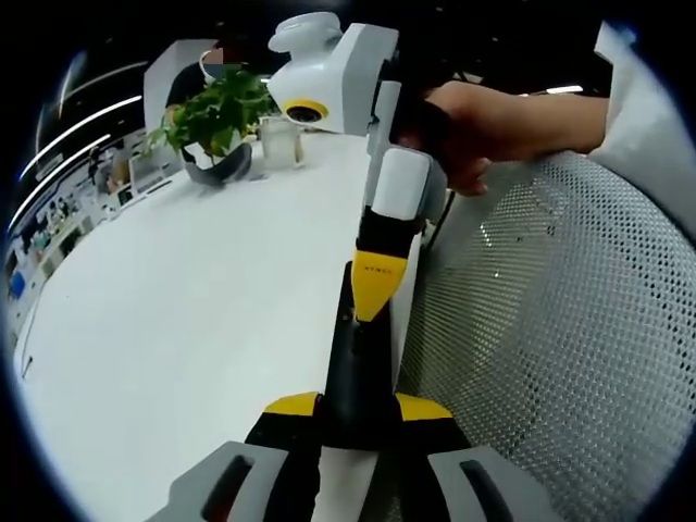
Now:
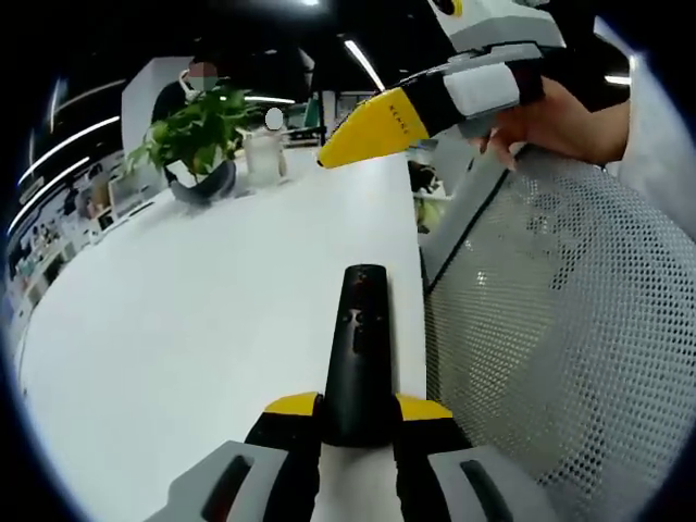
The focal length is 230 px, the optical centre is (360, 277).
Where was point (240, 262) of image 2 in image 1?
[246, 246]
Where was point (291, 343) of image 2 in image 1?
[281, 329]
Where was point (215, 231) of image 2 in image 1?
[227, 213]
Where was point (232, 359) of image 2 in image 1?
[225, 339]
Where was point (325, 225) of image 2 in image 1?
[333, 214]
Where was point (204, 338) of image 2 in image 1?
[204, 318]
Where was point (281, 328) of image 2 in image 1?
[273, 314]
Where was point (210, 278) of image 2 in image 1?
[216, 261]
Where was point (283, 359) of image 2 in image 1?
[271, 344]
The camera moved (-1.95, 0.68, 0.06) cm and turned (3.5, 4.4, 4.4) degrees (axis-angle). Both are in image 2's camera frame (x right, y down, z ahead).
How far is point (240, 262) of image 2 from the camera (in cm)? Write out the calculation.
Same point in image 1: (246, 246)
Lens distortion: too large to triangulate
Depth: about 24.3 cm
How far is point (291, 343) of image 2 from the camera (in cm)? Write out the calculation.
Same point in image 1: (281, 329)
Lens distortion: small
Without the rotation = (281, 329) rotated by (-3.5, -4.4, -4.4) degrees = (264, 353)
Disparity in x = 264 - 291 = -27 px
Pixels from centre = 264 - 360 = -96 px
Depth = (focal length * move right - pixels from centre * move ahead) / disparity = (230 * (-1.95) - (-96) * 0.06) / (-27) = (-448.5 - (-5.76)) / (-27) = -442.74 / (-27) = 16.4 cm
